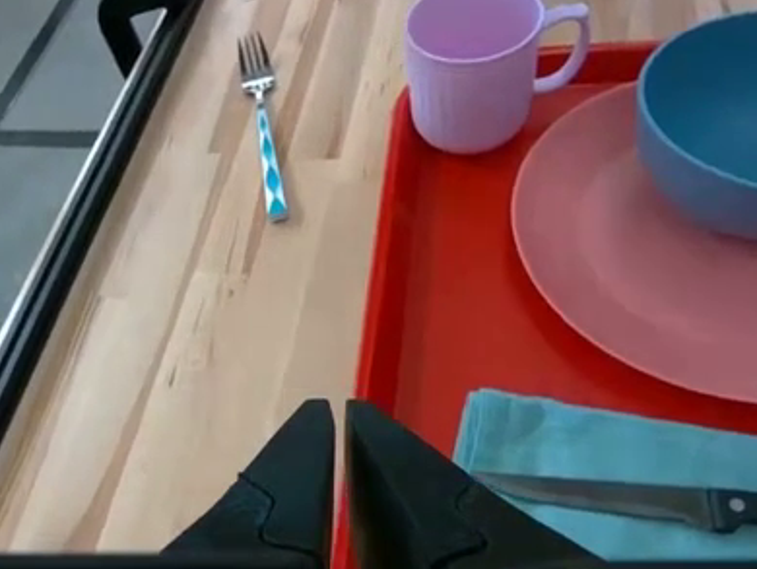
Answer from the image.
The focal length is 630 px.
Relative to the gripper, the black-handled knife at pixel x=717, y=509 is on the right.
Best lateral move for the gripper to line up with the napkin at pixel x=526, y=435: right.
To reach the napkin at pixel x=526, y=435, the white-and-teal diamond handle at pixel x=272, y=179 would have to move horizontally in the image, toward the right.
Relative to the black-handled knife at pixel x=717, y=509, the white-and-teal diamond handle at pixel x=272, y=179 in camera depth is farther.
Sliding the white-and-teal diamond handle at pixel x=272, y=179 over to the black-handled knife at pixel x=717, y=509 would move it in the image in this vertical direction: down.
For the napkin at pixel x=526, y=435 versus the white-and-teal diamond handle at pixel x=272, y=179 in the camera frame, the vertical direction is down.
